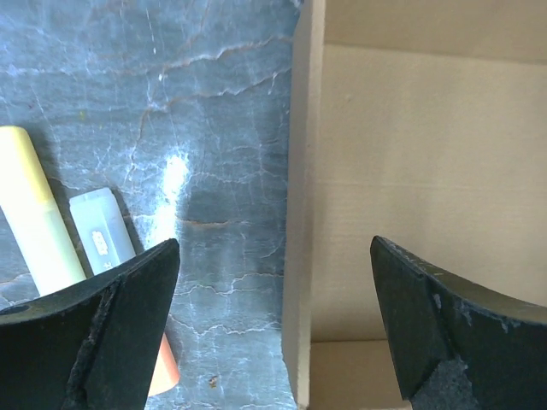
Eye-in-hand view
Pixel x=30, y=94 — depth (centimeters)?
Relative to the camera, pixel x=30, y=94 sits at a depth of 18 centimeters.
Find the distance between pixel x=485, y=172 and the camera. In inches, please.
Along the camera's viewing axis, pixel x=485, y=172 is 8 inches out.
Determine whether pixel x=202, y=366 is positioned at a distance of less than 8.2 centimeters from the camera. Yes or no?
No.
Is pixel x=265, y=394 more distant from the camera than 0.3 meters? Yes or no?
No.
